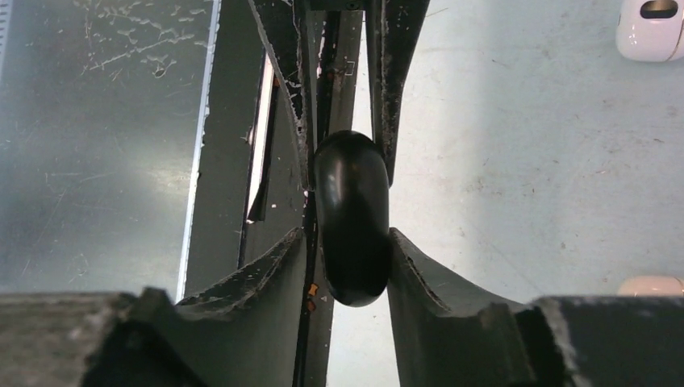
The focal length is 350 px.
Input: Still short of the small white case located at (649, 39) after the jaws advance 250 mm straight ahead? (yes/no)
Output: No
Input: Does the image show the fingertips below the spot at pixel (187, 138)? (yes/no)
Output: Yes.
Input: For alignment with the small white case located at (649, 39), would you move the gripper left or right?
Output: Hmm, right.
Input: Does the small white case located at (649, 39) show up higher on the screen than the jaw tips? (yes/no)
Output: Yes.
